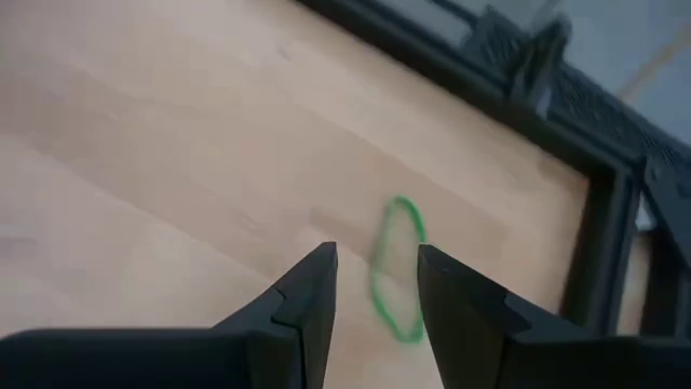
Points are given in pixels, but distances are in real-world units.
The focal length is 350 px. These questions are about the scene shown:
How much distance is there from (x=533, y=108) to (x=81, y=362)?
0.772 feet

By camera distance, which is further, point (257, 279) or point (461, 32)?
point (461, 32)

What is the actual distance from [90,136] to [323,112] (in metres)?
0.12

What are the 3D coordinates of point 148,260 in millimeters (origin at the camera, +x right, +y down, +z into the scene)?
(-95, 31, 166)

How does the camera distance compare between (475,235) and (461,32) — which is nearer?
(475,235)

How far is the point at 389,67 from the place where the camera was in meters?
0.23

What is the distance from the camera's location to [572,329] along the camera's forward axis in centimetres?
6.1

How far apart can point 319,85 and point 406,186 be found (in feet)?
0.26

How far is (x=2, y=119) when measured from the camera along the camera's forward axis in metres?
0.17

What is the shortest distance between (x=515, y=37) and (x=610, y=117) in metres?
0.08

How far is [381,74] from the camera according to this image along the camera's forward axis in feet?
0.73

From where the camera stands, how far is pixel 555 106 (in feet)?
0.70

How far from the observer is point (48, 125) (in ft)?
0.57

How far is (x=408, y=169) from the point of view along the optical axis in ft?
0.68

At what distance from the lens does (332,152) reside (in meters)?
0.20

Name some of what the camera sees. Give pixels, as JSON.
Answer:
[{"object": "lone green band", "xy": [394, 268]}]

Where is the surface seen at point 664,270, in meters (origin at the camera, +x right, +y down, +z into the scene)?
(0.185, 0.043, 0.203)

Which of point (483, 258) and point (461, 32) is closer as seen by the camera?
point (483, 258)
